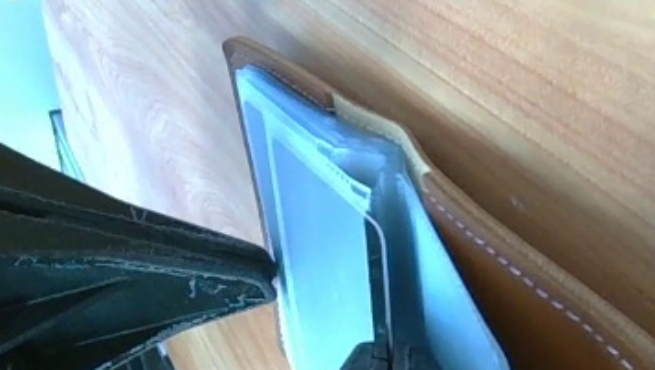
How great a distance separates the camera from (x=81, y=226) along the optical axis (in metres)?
0.193

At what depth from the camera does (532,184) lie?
0.122m

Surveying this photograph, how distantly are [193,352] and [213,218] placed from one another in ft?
0.435

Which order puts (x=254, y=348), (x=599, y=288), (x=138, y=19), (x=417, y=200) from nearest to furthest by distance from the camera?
(x=599, y=288) → (x=417, y=200) → (x=254, y=348) → (x=138, y=19)

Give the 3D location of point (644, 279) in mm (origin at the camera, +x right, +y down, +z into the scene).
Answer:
(43, 13, 103)

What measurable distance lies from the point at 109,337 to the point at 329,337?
0.067 meters

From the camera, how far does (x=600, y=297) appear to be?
112 millimetres

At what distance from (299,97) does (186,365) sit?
1.005 ft

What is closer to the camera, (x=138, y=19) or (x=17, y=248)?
(x=17, y=248)

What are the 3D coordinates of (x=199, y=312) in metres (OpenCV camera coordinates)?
(-0.034, 0.034, 0.210)

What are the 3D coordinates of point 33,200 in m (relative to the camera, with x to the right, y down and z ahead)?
(-0.069, 0.004, 0.192)

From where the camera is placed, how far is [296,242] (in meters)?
0.190

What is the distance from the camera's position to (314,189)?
16.9 cm

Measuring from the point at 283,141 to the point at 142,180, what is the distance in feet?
0.889

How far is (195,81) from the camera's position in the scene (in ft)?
0.953

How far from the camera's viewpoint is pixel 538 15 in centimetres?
11.4

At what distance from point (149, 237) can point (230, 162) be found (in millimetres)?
80

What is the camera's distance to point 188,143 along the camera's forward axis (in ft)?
1.062

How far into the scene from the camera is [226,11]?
241 mm

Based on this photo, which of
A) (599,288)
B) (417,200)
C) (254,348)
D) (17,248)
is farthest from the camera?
(254,348)

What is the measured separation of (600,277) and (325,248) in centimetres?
7.2
